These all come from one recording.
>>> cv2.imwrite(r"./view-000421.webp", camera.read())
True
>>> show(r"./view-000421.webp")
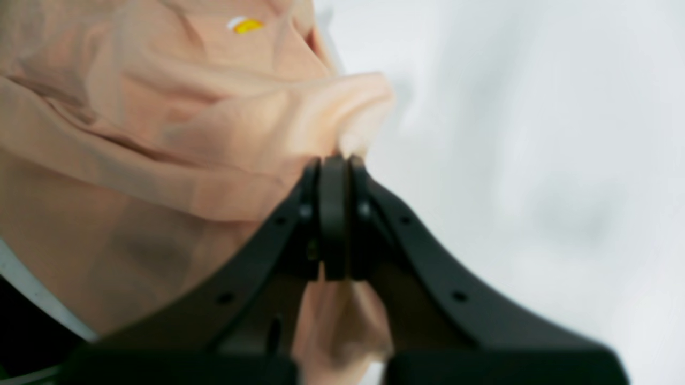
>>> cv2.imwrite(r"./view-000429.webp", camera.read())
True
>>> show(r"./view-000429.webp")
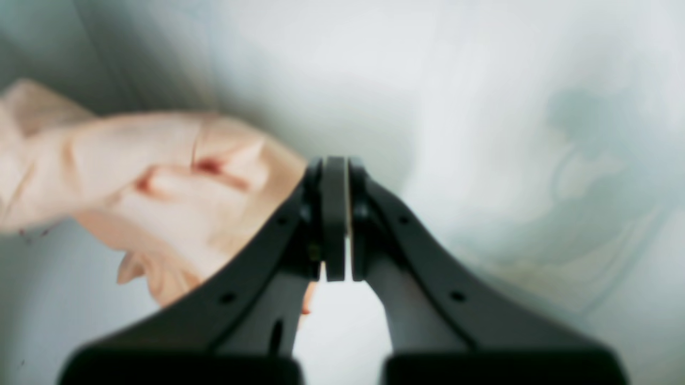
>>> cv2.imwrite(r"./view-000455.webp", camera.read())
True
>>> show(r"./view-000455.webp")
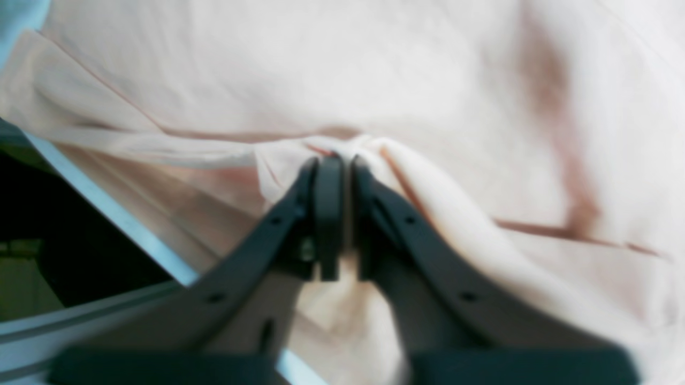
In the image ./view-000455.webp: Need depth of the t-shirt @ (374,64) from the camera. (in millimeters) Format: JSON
{"value_mm": 194}
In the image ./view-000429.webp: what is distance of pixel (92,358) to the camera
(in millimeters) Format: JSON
{"value_mm": 38}
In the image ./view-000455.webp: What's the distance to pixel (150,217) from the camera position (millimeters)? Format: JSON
{"value_mm": 242}
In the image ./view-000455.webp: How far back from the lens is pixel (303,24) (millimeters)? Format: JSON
{"value_mm": 206}
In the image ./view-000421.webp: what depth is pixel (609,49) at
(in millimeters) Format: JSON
{"value_mm": 188}
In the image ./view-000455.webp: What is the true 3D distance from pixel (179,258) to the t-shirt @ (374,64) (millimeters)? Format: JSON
{"value_mm": 209}
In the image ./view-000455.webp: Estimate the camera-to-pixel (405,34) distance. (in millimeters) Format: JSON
{"value_mm": 190}
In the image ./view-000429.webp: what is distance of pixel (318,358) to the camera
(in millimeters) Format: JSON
{"value_mm": 543}
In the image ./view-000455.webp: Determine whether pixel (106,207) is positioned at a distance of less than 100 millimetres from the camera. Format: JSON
{"value": false}
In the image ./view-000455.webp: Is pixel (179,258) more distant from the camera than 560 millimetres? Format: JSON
{"value": false}
